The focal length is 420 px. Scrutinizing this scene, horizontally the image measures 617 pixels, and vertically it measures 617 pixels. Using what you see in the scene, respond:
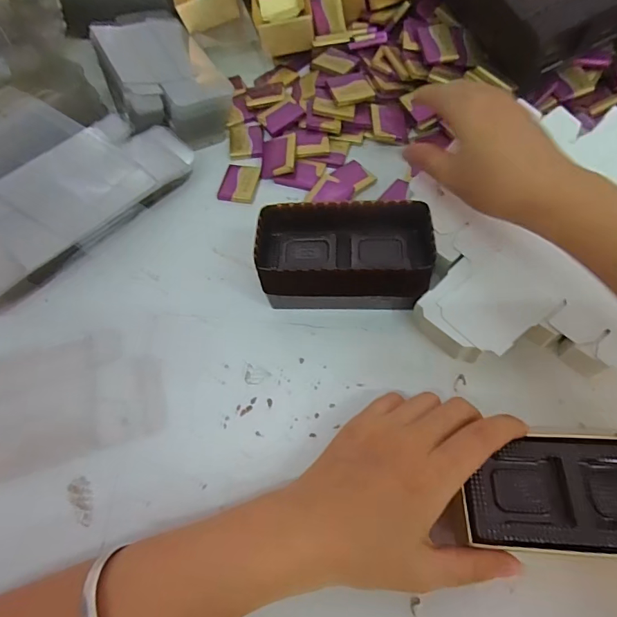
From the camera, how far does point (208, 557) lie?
0.205 m

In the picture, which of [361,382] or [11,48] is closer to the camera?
[361,382]

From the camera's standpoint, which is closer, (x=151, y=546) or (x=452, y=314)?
(x=151, y=546)

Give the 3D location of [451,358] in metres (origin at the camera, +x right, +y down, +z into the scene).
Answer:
(0.097, 0.034, 0.289)

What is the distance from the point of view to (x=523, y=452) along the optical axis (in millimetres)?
232

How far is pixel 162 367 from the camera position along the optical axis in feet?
0.963

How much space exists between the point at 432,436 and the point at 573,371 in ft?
0.412

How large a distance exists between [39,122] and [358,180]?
0.270 meters

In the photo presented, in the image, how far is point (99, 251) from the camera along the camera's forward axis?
328 mm

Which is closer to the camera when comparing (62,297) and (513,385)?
(513,385)

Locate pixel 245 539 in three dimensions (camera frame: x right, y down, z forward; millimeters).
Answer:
(-31, 114, 209)

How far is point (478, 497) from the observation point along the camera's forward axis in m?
0.220

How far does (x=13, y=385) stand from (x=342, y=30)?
449 millimetres

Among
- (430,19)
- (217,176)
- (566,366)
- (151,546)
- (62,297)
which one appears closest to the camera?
(151,546)

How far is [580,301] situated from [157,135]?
1.160 ft

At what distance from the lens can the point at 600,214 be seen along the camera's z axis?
0.223 metres

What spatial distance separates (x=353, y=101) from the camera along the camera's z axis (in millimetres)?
393

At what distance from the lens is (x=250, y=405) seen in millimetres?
280

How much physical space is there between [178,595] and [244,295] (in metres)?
0.194

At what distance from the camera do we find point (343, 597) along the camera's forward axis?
225mm

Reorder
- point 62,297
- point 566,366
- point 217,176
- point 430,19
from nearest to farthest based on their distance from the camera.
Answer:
point 566,366 < point 62,297 < point 217,176 < point 430,19

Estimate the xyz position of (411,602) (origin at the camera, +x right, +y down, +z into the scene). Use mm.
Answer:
(55, 156, 225)

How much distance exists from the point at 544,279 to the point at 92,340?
1.034 feet
